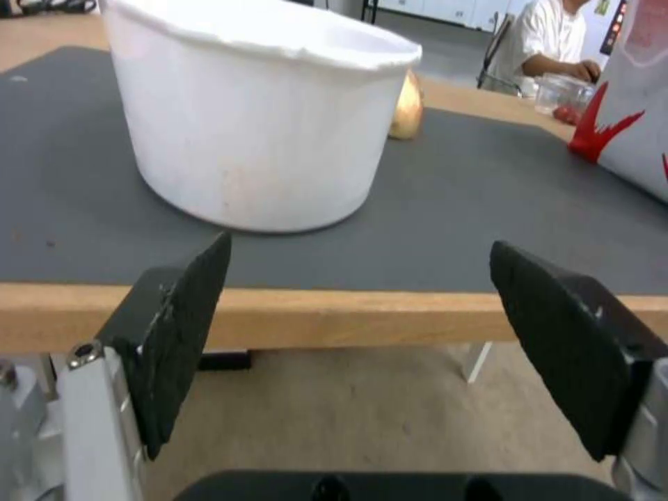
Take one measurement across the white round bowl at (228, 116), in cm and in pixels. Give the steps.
True span ~ 18.1 cm
Endpoints: (125, 116), (392, 116)
Span in pixels = 392 - 125 = 267 px
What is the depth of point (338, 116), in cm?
20.1
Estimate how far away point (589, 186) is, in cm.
45.3
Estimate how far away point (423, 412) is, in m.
1.14
